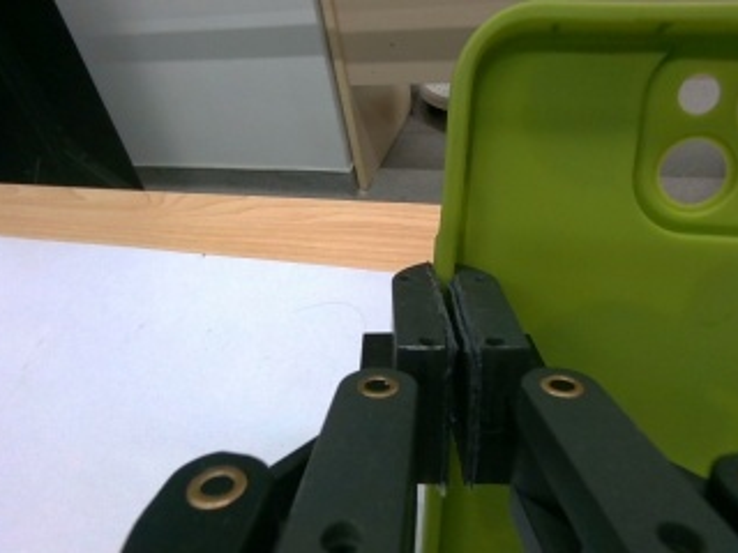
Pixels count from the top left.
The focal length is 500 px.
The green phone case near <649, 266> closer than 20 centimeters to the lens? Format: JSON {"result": true}
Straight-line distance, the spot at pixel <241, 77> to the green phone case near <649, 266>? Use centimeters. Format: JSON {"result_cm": 144.3}
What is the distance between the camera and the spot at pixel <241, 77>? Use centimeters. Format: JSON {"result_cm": 137.7}
